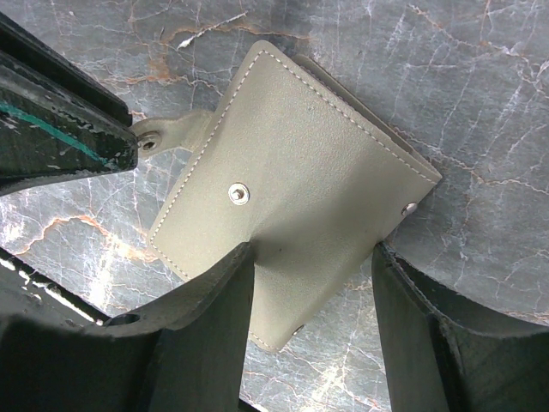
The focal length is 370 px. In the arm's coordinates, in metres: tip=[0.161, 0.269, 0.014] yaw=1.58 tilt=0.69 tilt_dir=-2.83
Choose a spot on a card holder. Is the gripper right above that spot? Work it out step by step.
Card holder: at (302, 182)
Where the gripper would land: (313, 249)
Error right in the image ≈ -0.002 m
Error up in the image ≈ 0.028 m
Image right, in the arm's axes = (cos(yaw), sin(yaw)) = (cos(1.58), sin(1.58)) = (-0.009, 1.000)
Image up, in the arm's axes = (-sin(yaw), cos(yaw)) = (-1.000, -0.009)
Move = error right × image right + error up × image up = -0.002 × (-0.009, 1.000) + 0.028 × (-1.000, -0.009) = (-0.028, -0.002) m
Target = tip + move = (0.161, 0.269) + (-0.028, -0.002) = (0.133, 0.267) m
Length of the move = √((-0.028)² + (-0.002)²) = 0.028 m
Lined up (within 0.02 m)? 0.028 ≥ 0.02, so no
